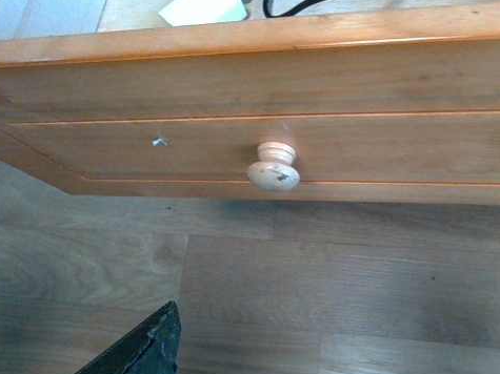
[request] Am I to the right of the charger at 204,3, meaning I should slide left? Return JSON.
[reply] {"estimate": true}
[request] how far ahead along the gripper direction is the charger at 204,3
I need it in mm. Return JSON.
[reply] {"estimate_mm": 233}
